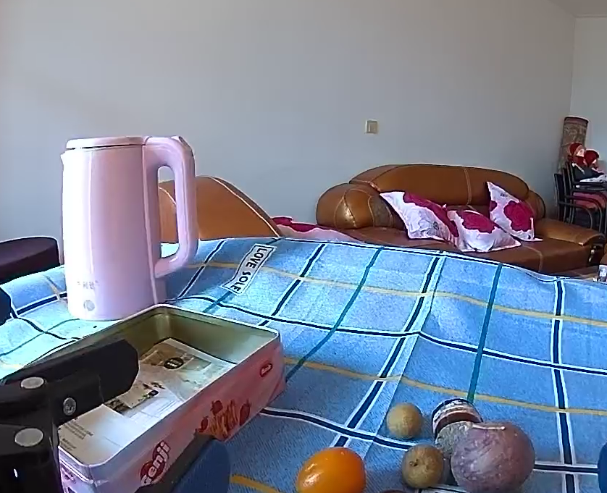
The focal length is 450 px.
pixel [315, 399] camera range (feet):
1.1
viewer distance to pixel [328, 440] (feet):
0.9
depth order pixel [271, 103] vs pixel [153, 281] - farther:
pixel [271, 103]
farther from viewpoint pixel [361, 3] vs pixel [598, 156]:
pixel [598, 156]
